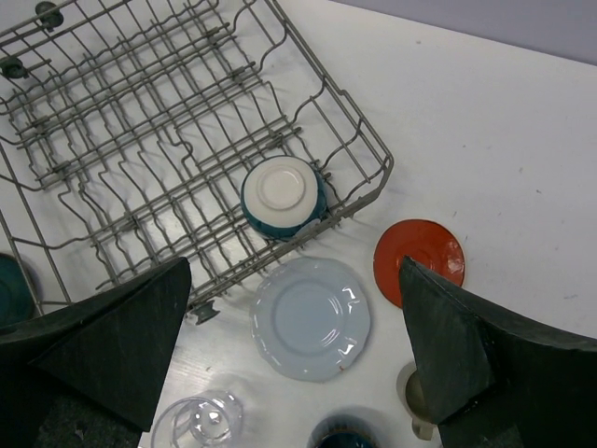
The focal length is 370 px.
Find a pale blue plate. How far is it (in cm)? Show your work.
Location: (310, 312)
Endpoints: (282, 265), (336, 373)
Size in pixels = sqrt((336 - 282)**2 + (373 - 265)**2) = 121 px
Real size ~ 14.9 cm
Distance = focal length * real size / size in pixels = 370 * 14.9 / 121 = 45.6 cm
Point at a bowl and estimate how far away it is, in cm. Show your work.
Location: (283, 191)
Endpoints: (246, 218), (318, 173)
Size in pixels = sqrt((318 - 246)**2 + (218 - 173)**2) = 85 px
Real size ~ 10.6 cm
Distance = focal length * real size / size in pixels = 370 * 10.6 / 85 = 46.1 cm
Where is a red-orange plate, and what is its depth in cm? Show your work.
Location: (422, 240)
Endpoints: (374, 274), (458, 243)
Size in pixels = sqrt((458 - 374)**2 + (274 - 243)**2) = 90 px
Real size ~ 12.0 cm
Distance = focal length * real size / size in pixels = 370 * 12.0 / 90 = 49.3 cm
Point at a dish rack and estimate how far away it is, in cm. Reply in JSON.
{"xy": [142, 106], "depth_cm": 55.0}
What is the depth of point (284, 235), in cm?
46.1
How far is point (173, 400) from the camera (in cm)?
45.3
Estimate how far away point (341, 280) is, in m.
0.475
